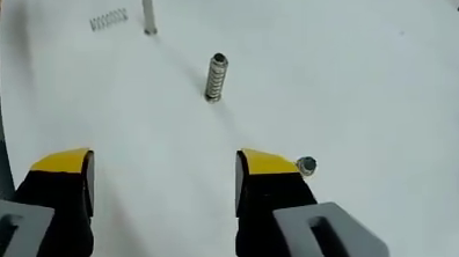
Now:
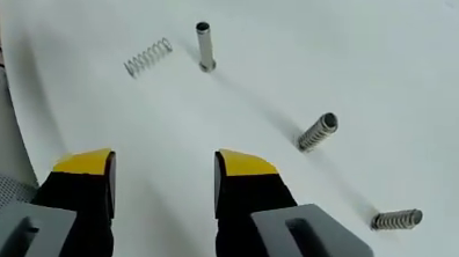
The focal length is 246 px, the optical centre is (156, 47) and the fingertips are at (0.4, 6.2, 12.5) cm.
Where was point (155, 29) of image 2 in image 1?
[118, 0]
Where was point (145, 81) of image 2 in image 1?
[101, 35]
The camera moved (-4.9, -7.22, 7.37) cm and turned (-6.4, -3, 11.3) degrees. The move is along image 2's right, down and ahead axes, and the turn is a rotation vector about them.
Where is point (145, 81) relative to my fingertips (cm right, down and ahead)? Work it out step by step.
Same point in image 1: (101, 35)
Lens distortion: small
With the camera's turn undone = (101, 35) rotated by (6.4, 3, -11.3) degrees = (110, 17)
Parallax in y = 17 - 81 = -64 px
Pixels from centre = 17 - 47 = -30 px
Depth = (focal length × move down - pixels from centre × move ahead) / parallax = (246 × (-7.22) - (-30) × 7.37) / (-64) = (-1776.12 - (-221.1)) / (-64) = -1555.02 / (-64) = 24.3 cm
Right of the camera = (x - centre x) × depth / focal length = (145 - 156) × 24.3 / 246 = -1.1 cm
Down from the camera = (y - centre y) × depth / focal length = (81 - 47) × 24.3 / 246 = 3.4 cm
Offset = (right, down, depth) - fingertips = (-1.1, 3.4, 24.3) - (0.4, 6.2, 12.5) = (-1.5, -2.8, 11.8) cm
If I closed now, would that point be between the fingertips? no
